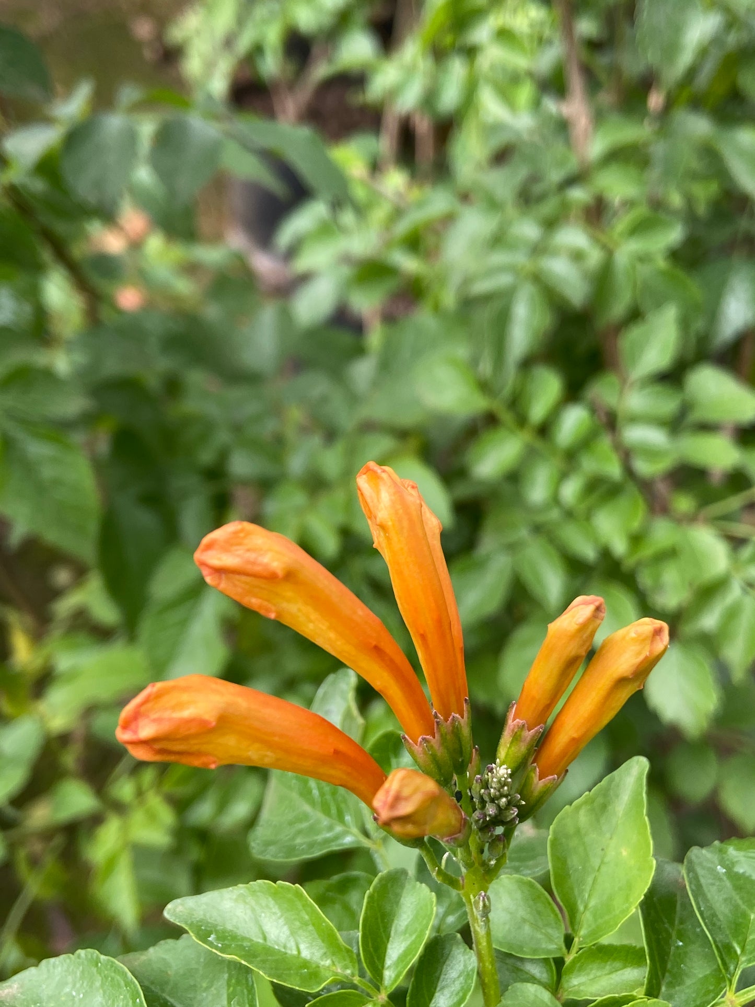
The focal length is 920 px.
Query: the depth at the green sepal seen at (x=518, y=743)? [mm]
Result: 136 millimetres
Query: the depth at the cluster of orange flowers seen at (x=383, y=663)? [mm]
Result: 139 millimetres
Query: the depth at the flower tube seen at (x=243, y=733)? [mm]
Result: 129 millimetres
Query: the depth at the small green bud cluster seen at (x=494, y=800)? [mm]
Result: 129 millimetres
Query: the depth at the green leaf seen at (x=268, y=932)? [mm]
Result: 123 millimetres
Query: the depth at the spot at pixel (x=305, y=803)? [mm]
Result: 152 millimetres
